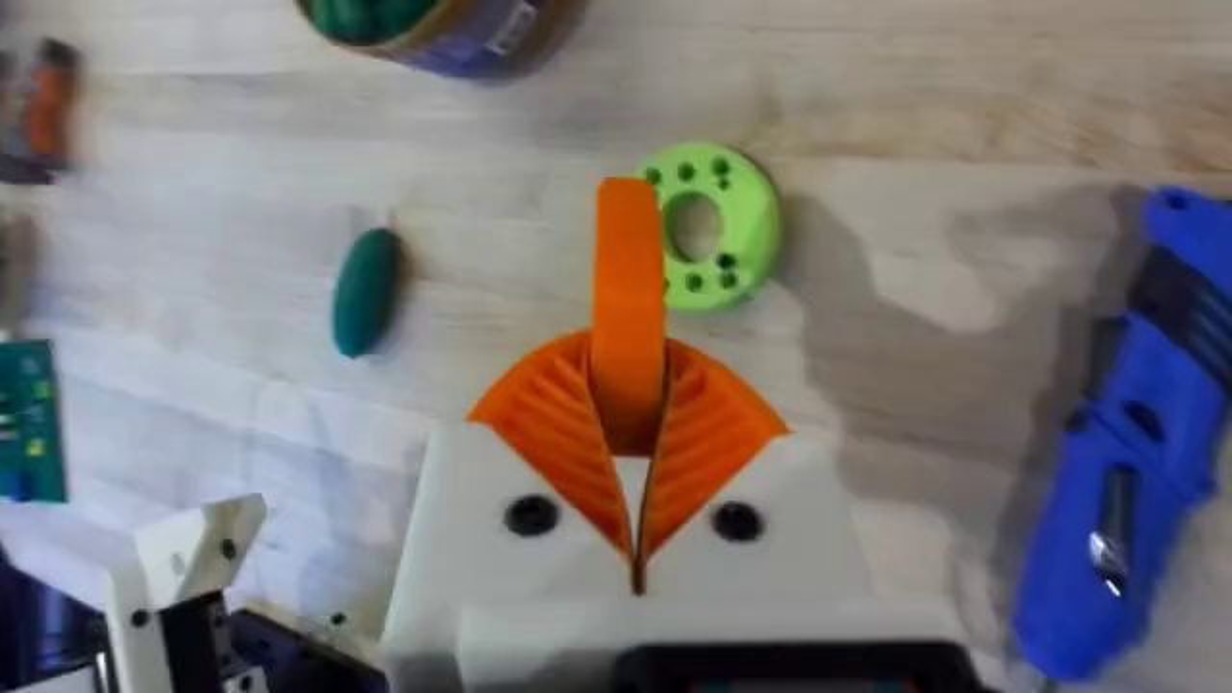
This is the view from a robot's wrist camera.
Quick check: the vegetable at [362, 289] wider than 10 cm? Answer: No
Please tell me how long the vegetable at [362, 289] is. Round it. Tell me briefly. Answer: End to end, the vegetable at [362, 289] spans about 9 cm.
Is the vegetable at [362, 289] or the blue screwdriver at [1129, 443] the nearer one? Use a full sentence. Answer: Comparing the vegetable at [362, 289] and the blue screwdriver at [1129, 443], the smaller distance from the camera belongs to the blue screwdriver.
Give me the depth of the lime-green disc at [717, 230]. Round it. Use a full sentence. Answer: From the lens, the lime-green disc at [717, 230] is about 38 cm away.
